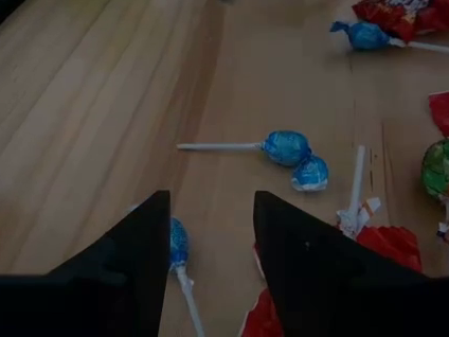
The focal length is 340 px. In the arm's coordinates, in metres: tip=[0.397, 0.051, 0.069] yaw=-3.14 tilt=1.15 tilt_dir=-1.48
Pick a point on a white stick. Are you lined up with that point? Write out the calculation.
White stick: at (184, 280)
Where the gripper would land if lowered vertically: (235, 294)
Offset right in the image ≈ -0.022 m
Offset up in the image ≈ 0.006 m
Image right, in the arm's axes = (cos(yaw), sin(yaw)) = (cos(-3.14), sin(-3.14)) = (-1.000, -0.002)
Image up, in the arm's axes = (-sin(yaw), cos(yaw)) = (0.002, -1.000)
Move = offset right · image right + offset up · image up = -0.022 · (-1.000, -0.002) + 0.006 · (0.002, -1.000) = (0.022, -0.006) m
Target = tip + move = (0.397, 0.051) + (0.022, -0.006) = (0.419, 0.045) m
Length of the move = √(0.022² + (-0.006)²) = 0.023 m
Lined up (within 0.02 m)? 0.023 ≥ 0.02, so no
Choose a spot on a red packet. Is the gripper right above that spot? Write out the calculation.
Red packet: at (421, 10)
Where the gripper would land if lowered vertically: (235, 294)
Offset right in the image ≈ 0.149 m
Offset up in the image ≈ 0.172 m
Image right, in the arm's axes = (cos(yaw), sin(yaw)) = (cos(-3.14), sin(-3.14)) = (-1.000, -0.002)
Image up, in the arm's axes = (-sin(yaw), cos(yaw)) = (0.002, -1.000)
Move = offset right · image right + offset up · image up = 0.149 · (-1.000, -0.002) + 0.172 · (0.002, -1.000) = (-0.149, -0.172) m
Target = tip + move = (0.397, 0.051) + (-0.149, -0.172) = (0.248, -0.121) m
Length of the move = √((-0.149)² + (-0.172)²) = 0.228 m
Lined up (within 0.02 m)? 0.228 ≥ 0.02, so no
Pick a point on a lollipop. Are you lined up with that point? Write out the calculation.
Lollipop: at (367, 38)
Where the gripper would land if lowered vertically: (235, 294)
Offset right in the image ≈ 0.111 m
Offset up in the image ≈ 0.160 m
Image right, in the arm's axes = (cos(yaw), sin(yaw)) = (cos(-3.14), sin(-3.14)) = (-1.000, -0.002)
Image up, in the arm's axes = (-sin(yaw), cos(yaw)) = (0.002, -1.000)
Move = offset right · image right + offset up · image up = 0.111 · (-1.000, -0.002) + 0.160 · (0.002, -1.000) = (-0.111, -0.160) m
Target = tip + move = (0.397, 0.051) + (-0.111, -0.160) = (0.286, -0.109) m
Length of the move = √((-0.111)² + (-0.160)²) = 0.195 m
Lined up (within 0.02 m)? 0.195 ≥ 0.02, so no
